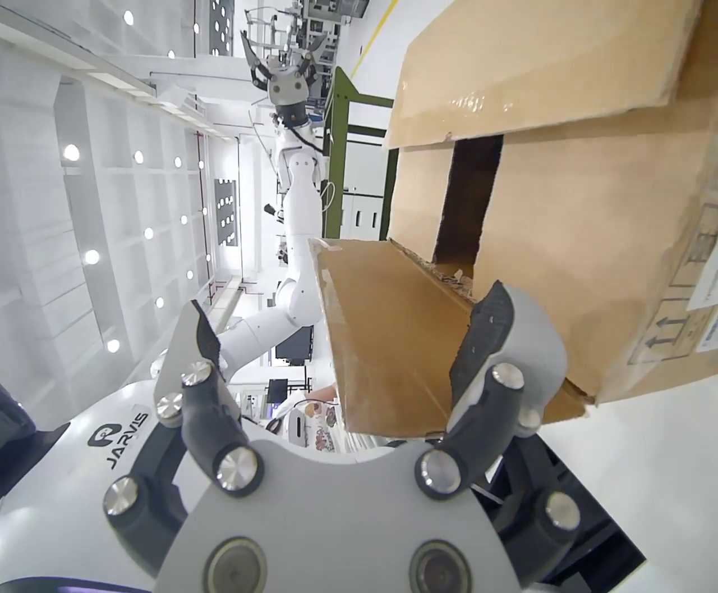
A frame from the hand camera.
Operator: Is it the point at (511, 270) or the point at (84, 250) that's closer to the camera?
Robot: The point at (511, 270) is nearer.
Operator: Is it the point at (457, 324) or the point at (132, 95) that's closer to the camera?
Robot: The point at (457, 324) is nearer.
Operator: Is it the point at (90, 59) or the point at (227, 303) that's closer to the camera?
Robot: The point at (90, 59) is nearer.
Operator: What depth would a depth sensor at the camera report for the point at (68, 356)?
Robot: Close to 383 centimeters.
